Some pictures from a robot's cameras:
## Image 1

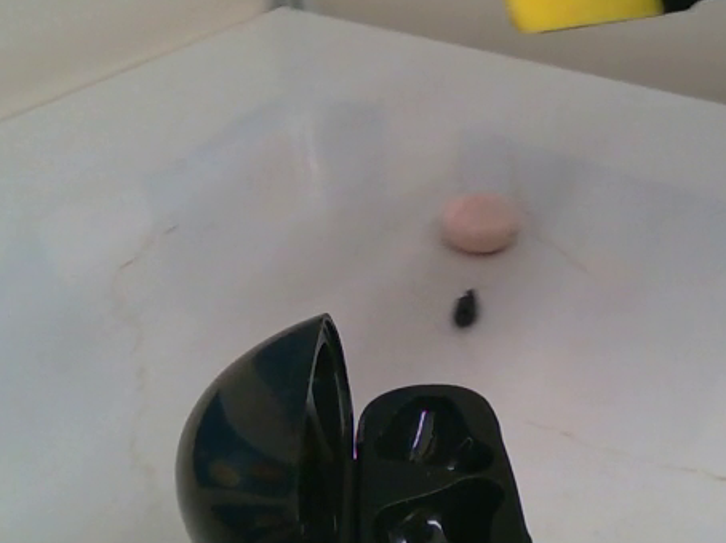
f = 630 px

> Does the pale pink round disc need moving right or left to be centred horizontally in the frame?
left
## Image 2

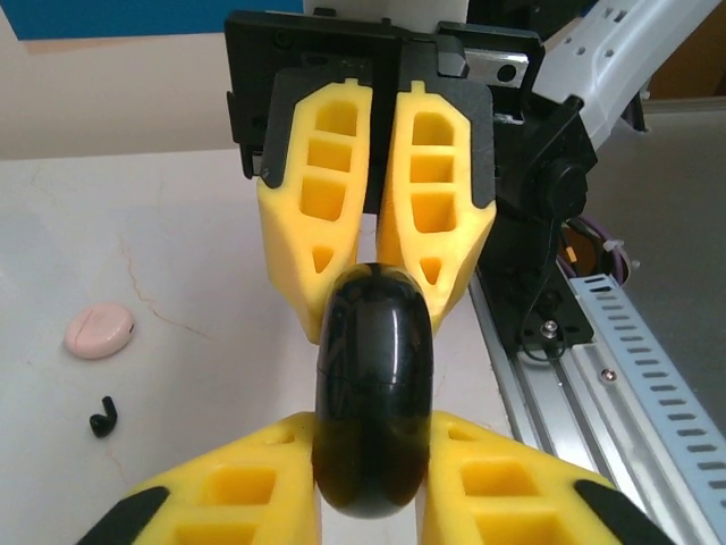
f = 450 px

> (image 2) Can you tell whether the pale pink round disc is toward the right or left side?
left
